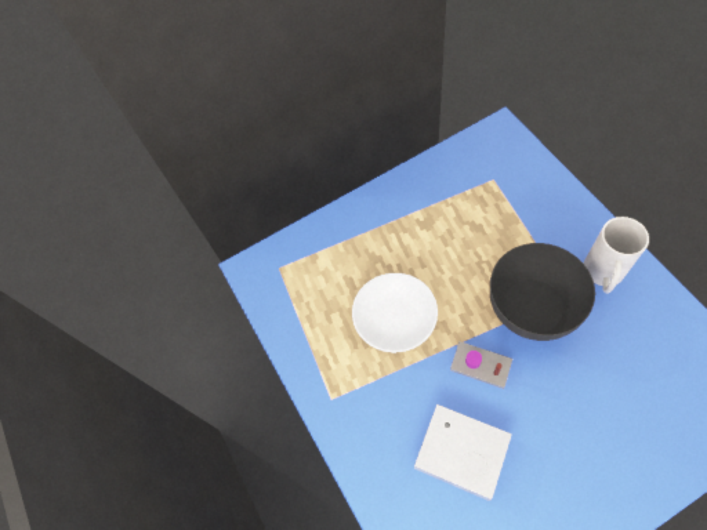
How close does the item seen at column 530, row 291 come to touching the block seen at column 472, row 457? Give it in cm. 14.9 centimeters.
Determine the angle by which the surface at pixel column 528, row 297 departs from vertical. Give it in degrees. 90 degrees.
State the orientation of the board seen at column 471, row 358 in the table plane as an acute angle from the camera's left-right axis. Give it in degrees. 22 degrees.
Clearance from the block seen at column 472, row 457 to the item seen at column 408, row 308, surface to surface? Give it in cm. 9.7 centimeters.
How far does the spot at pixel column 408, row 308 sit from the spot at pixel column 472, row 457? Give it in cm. 26.9 centimeters.
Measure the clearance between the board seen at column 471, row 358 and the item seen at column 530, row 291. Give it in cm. 3.9 centimeters.
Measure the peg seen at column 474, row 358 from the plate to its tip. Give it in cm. 1.8 centimeters.
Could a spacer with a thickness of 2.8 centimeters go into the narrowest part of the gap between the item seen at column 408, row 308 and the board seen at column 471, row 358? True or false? True.
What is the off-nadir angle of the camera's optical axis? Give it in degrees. 27 degrees.
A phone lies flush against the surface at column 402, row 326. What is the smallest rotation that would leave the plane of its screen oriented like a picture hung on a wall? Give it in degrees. 90 degrees.
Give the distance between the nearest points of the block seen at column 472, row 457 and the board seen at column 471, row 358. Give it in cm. 6.7 centimeters.
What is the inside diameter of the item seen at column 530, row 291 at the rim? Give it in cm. 15.9 centimeters.
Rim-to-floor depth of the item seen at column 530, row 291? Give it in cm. 7.6 centimeters.
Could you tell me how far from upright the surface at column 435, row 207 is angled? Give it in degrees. 89 degrees.
